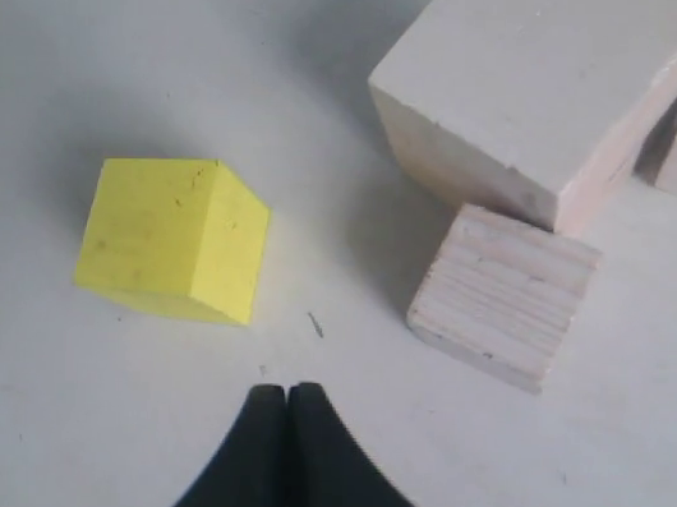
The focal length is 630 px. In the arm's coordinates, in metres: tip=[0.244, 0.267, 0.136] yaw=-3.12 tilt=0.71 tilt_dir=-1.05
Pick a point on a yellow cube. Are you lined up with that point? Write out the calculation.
Yellow cube: at (176, 229)
Going straight down, the gripper lands at: (419, 428)
Error right in the image ≈ -0.088 m
Error up in the image ≈ 0.079 m
Image right, in the arm's axes = (cos(yaw), sin(yaw)) = (cos(-3.12), sin(-3.12)) = (-1.000, -0.022)
Image up, in the arm's axes = (-sin(yaw), cos(yaw)) = (0.022, -1.000)
Move = error right × image right + error up × image up = -0.088 × (-1.000, -0.022) + 0.079 × (0.022, -1.000) = (0.090, -0.077) m
New position = tip + move = (0.244, 0.267) + (0.090, -0.077) = (0.334, 0.190) m
Length of the move = √(0.090² + (-0.077)²) = 0.118 m
Lined up (within 0.02 m)? 0.118 ≥ 0.02, so no
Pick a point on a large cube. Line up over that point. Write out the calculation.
Large cube: at (526, 86)
Going straight down, the gripper lands at: (419, 428)
Error right in the image ≈ 0.050 m
Error up in the image ≈ 0.110 m
Image right, in the arm's axes = (cos(yaw), sin(yaw)) = (cos(-3.12), sin(-3.12)) = (-1.000, -0.022)
Image up, in the arm's axes = (-sin(yaw), cos(yaw)) = (0.022, -1.000)
Move = error right × image right + error up × image up = 0.050 × (-1.000, -0.022) + 0.110 × (0.022, -1.000) = (-0.048, -0.111) m
New position = tip + move = (0.244, 0.267) + (-0.048, -0.111) = (0.196, 0.156) m
Length of the move = √((-0.048)² + (-0.111)²) = 0.121 m
Already lined up (within 0.02 m)? 0.121 ≥ 0.02, so no
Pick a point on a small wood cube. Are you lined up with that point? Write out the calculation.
Small wood cube: at (501, 293)
Going straight down, the gripper lands at: (419, 428)
Error right in the image ≈ 0.038 m
Error up in the image ≈ 0.046 m
Image right, in the arm's axes = (cos(yaw), sin(yaw)) = (cos(-3.12), sin(-3.12)) = (-1.000, -0.022)
Image up, in the arm's axes = (-sin(yaw), cos(yaw)) = (0.022, -1.000)
Move = error right × image right + error up × image up = 0.038 × (-1.000, -0.022) + 0.046 × (0.022, -1.000) = (-0.037, -0.047) m
New position = tip + move = (0.244, 0.267) + (-0.037, -0.047) = (0.207, 0.220) m
Length of the move = √((-0.037)² + (-0.047)²) = 0.060 m
Lined up (within 0.02 m)? 0.060 ≥ 0.02, so no
